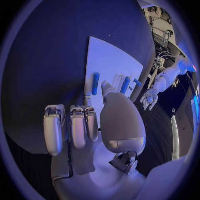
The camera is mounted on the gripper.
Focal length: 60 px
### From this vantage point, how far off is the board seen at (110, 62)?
About 0.144 metres.

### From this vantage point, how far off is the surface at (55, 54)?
About 0.068 metres.

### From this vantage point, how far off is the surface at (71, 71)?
About 0.102 metres.

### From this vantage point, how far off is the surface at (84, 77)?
About 0.128 metres.

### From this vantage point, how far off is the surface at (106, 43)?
About 0.105 metres.

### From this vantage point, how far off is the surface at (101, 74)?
About 0.151 metres.

